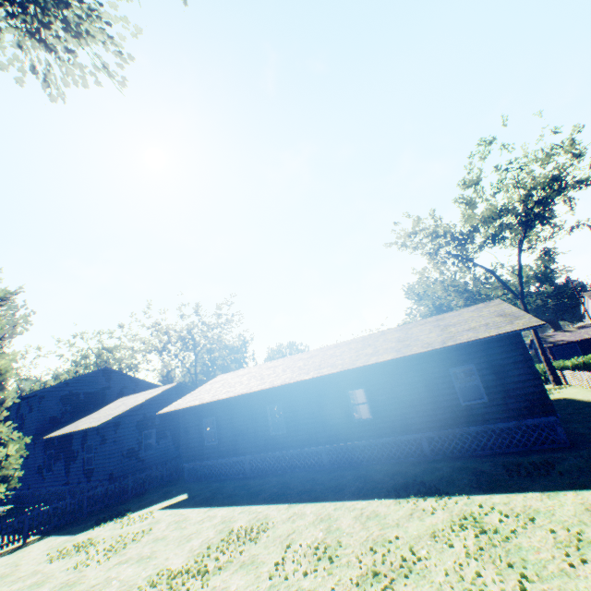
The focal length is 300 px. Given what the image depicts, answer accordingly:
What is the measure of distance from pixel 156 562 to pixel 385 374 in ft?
36.5

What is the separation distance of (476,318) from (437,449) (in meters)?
6.79

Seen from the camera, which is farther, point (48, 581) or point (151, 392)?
point (151, 392)

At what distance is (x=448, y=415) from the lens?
1305cm

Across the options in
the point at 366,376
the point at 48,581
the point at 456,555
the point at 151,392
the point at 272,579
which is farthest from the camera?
the point at 151,392

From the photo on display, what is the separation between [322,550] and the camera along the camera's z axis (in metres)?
7.30

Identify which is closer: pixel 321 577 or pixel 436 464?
pixel 321 577

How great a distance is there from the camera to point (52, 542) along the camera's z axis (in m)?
12.5

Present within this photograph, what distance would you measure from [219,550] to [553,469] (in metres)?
10.6

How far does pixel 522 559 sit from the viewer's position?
18.5ft

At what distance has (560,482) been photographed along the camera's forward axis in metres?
8.41

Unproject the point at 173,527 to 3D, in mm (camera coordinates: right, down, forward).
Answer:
(-4668, 8860, 11273)

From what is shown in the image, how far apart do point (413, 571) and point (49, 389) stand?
30571 mm

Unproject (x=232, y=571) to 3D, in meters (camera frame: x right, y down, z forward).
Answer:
(-1.58, 6.87, 7.36)

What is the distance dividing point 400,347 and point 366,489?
6.41 m

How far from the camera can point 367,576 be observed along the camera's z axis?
6.03 metres

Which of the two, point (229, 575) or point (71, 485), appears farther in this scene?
point (71, 485)

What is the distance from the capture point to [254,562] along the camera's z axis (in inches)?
297

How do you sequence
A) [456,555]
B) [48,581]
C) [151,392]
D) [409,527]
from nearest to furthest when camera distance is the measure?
1. [456,555]
2. [409,527]
3. [48,581]
4. [151,392]

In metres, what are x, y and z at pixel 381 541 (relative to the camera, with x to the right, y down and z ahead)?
(2.13, 6.07, 7.29)

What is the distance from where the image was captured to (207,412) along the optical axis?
1925cm

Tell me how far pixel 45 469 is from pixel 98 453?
6.52 metres

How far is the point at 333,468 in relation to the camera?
1489cm
